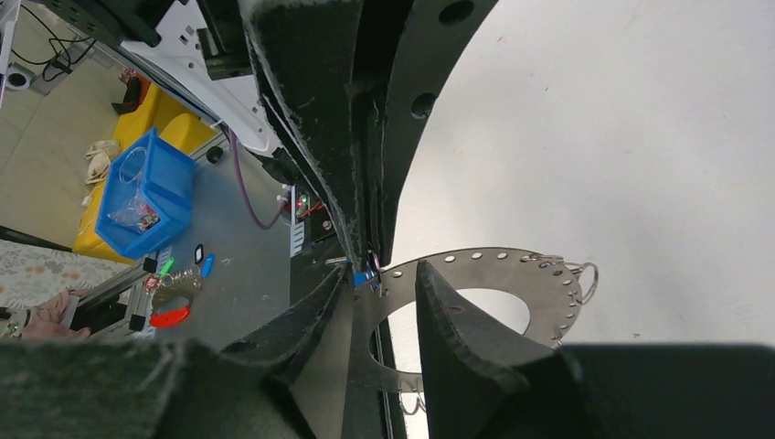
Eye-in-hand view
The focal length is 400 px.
To fit around the blue bin, the fingers should spread 9.5 inches.
